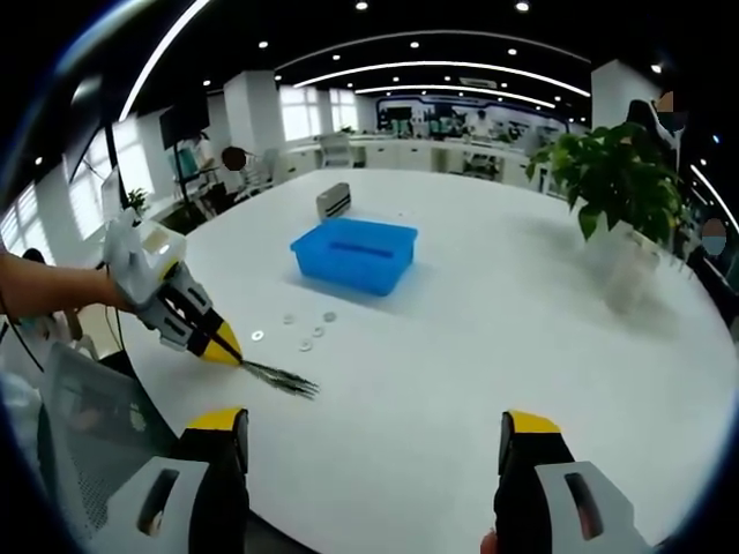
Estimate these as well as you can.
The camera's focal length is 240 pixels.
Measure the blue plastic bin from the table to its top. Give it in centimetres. 5.3 cm.
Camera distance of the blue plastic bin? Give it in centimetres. 40.6 cm.
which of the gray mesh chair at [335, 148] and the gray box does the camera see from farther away The gray mesh chair.
